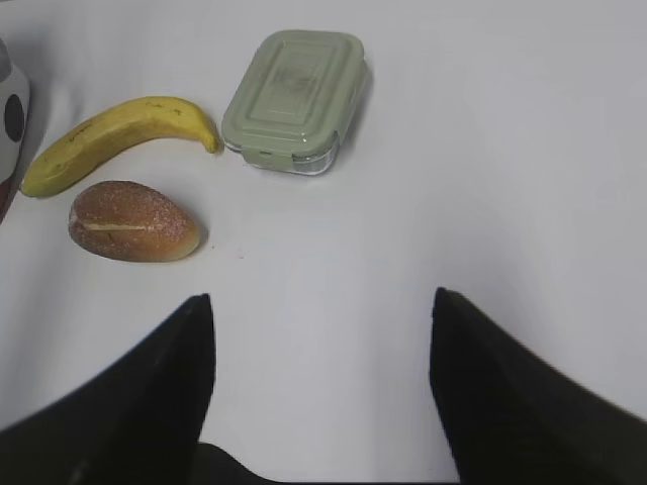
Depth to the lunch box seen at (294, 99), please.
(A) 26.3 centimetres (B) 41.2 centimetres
(B)
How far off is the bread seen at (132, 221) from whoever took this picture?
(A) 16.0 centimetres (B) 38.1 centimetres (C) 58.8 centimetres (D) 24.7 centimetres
(B)
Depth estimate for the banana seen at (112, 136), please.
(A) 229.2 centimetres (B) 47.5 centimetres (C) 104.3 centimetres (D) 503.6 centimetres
(B)
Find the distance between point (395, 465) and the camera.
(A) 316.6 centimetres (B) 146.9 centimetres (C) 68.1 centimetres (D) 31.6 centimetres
(D)
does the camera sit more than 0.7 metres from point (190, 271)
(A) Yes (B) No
(B)
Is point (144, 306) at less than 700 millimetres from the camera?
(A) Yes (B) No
(A)
